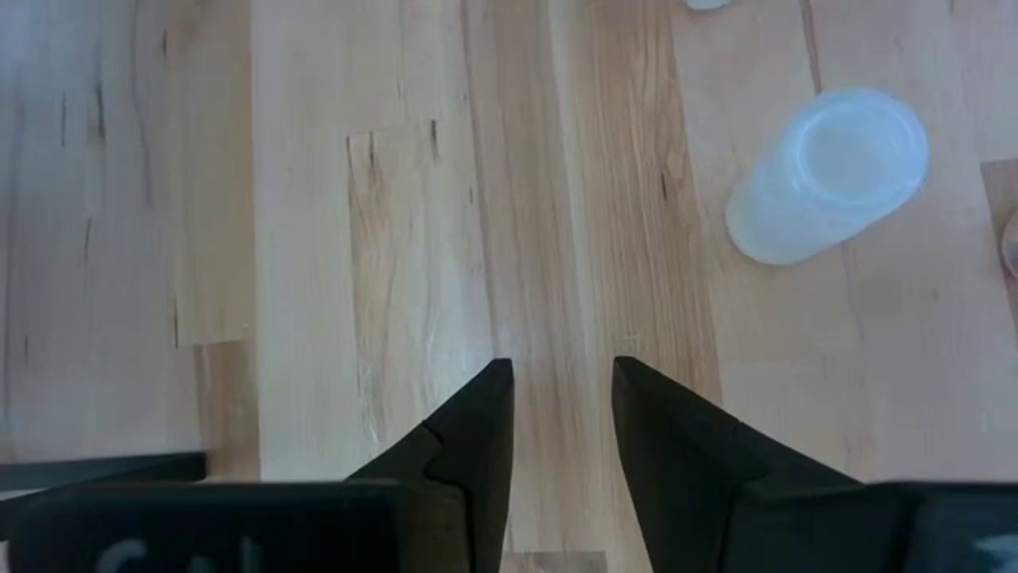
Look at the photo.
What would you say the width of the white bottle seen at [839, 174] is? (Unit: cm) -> About 2.9cm.
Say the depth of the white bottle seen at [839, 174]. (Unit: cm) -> About 11.5cm.
